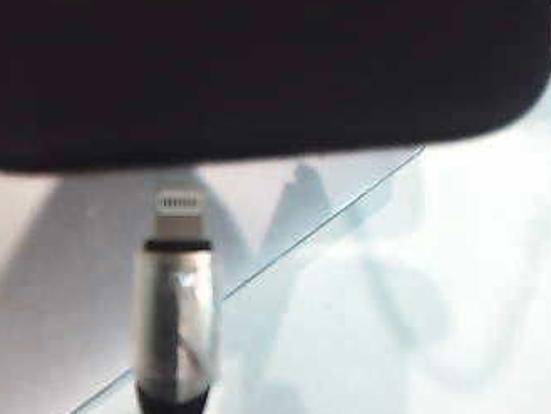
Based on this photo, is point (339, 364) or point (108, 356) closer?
point (108, 356)

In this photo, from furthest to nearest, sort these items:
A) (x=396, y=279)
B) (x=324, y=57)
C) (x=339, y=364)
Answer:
(x=396, y=279), (x=339, y=364), (x=324, y=57)

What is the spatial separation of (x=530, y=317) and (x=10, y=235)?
0.187 meters

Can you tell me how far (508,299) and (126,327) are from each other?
0.489 ft

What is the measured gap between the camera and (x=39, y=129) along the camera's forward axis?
3.10 inches

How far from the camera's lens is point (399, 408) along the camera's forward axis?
248 mm

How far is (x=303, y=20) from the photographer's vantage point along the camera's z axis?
3.36 inches

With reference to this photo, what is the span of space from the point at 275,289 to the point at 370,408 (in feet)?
0.155

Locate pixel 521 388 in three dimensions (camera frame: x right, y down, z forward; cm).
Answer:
(8.5, 6.2, 27.3)

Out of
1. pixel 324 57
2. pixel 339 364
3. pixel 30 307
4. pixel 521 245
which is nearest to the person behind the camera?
pixel 324 57

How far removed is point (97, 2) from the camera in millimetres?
80

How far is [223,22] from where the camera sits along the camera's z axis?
8.3cm

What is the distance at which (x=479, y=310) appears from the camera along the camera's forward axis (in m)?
0.276

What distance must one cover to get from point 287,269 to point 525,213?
0.110m

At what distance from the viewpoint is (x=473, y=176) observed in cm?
29.7

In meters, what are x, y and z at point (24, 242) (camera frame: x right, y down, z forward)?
(-0.065, 0.009, 0.196)

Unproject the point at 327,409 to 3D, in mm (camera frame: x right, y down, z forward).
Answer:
(16, 62, 236)

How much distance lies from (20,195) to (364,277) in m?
0.118

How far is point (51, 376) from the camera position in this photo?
189 millimetres

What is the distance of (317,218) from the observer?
23.9 cm

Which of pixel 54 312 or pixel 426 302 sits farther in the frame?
pixel 426 302

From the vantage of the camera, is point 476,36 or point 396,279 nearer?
point 476,36

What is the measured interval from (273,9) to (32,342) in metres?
0.133
